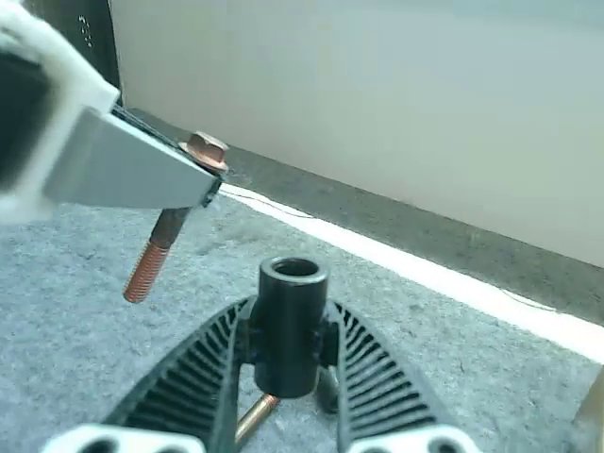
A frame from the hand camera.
[INFO] depth margin the point at [243, 253] over the short black cylindrical sleeve at pixel [294, 288]: 284 mm.
[INFO] line length the short black cylindrical sleeve at pixel [294, 288] to the point at [275, 230]: 325 mm.
[INFO] deeper object, the point at [275, 230] vs the point at [330, 83]: The point at [330, 83].
[INFO] the point at [294, 191] / the point at [243, 253] distance: 146 mm.
[INFO] depth of the point at [251, 109]: 586 mm.
[INFO] spatial distance the point at [410, 128] to the point at [251, 109]: 229 mm.
[INFO] the point at [410, 128] z-depth: 473 mm.
[INFO] distant one of the point at [5, 122], the point at [294, 191]: The point at [294, 191].
